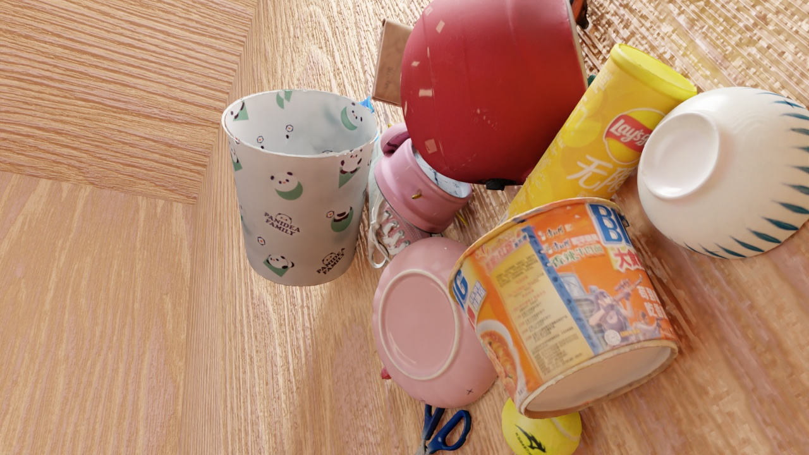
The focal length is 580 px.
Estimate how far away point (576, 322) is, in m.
0.381
